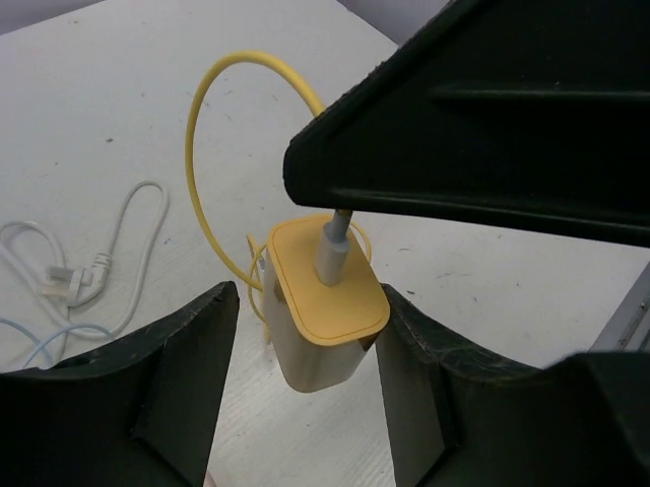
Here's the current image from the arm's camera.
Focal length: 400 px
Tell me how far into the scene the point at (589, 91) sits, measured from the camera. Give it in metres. 0.066 m.
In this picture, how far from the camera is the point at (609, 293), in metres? 0.403 m.
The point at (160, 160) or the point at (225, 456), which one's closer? The point at (225, 456).
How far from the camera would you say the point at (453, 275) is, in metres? 0.392 m.
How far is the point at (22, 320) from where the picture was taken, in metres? 0.325 m.
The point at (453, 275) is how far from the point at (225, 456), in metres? 0.258 m.
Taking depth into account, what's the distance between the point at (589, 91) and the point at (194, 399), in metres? 0.108 m.
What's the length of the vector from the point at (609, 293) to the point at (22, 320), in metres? 0.548 m.
